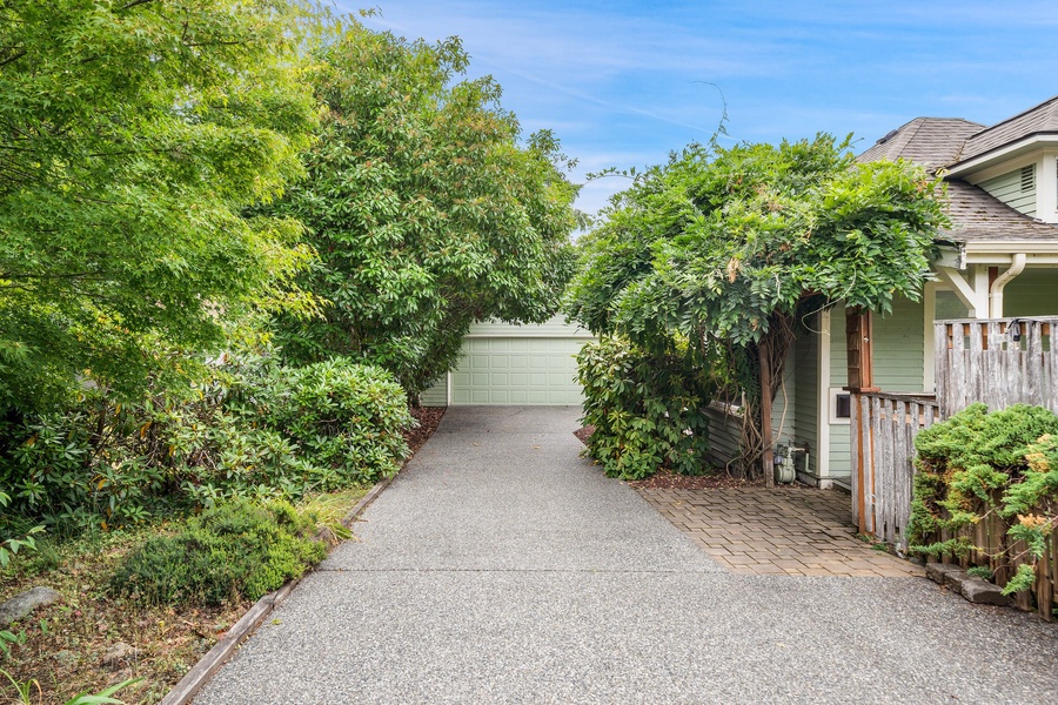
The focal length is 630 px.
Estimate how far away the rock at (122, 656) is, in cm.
290.8
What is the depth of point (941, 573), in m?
3.932
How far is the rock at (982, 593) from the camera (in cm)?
357.0
